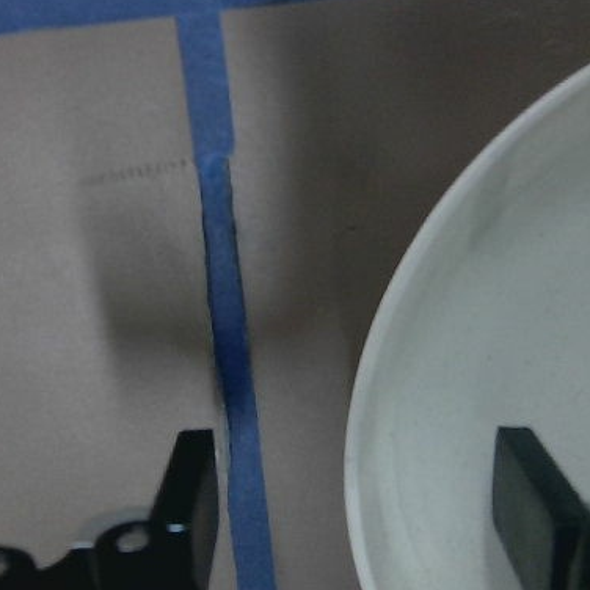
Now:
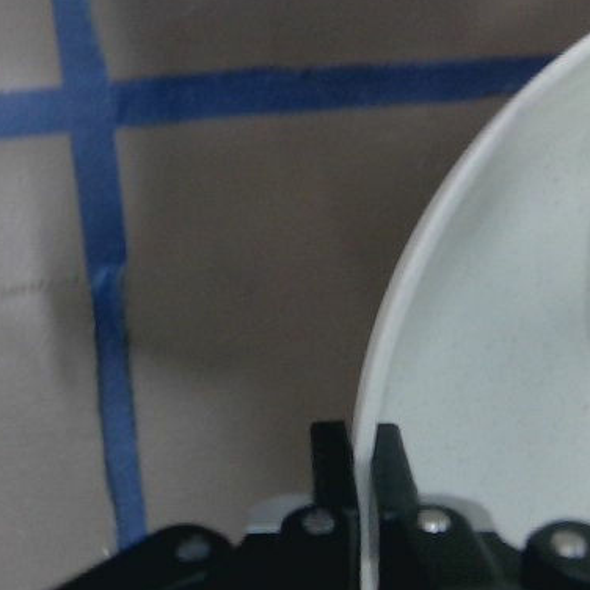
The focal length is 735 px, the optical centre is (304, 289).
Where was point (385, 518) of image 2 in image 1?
on the gripper
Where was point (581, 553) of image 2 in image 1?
on the gripper
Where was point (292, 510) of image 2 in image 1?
on the gripper
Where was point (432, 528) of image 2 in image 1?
on the gripper
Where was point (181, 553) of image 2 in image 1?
on the gripper
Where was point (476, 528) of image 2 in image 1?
on the gripper
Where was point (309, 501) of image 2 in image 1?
on the gripper
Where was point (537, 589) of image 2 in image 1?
on the gripper
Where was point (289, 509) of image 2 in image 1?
on the gripper
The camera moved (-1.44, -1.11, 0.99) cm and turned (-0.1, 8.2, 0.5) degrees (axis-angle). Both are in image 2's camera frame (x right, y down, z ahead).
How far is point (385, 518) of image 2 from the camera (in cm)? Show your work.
Match in image 1: it moves with the camera, so can't triangulate
Depth ~ 12.1 cm
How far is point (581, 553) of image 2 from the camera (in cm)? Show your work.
Match in image 1: it moves with the camera, so can't triangulate
Depth ~ 10.2 cm
